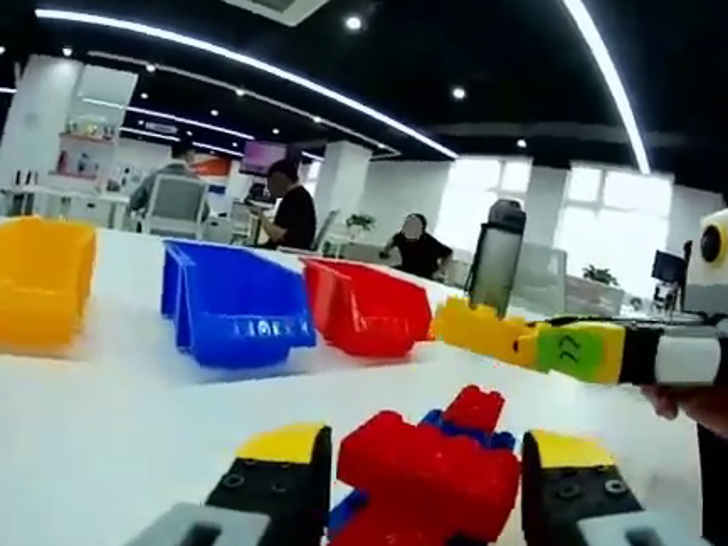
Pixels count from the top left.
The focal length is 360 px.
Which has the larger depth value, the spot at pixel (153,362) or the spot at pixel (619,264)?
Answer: the spot at pixel (619,264)
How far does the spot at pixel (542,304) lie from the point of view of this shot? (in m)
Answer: 1.60 metres
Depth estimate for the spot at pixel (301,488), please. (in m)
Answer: 0.08 metres
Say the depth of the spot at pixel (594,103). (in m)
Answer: 2.92 metres
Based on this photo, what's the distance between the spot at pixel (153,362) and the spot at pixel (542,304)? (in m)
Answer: 1.72 metres
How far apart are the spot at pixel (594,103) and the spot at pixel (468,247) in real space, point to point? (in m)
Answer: 3.04 metres
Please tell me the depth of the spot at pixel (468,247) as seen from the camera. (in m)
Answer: 5.46 metres
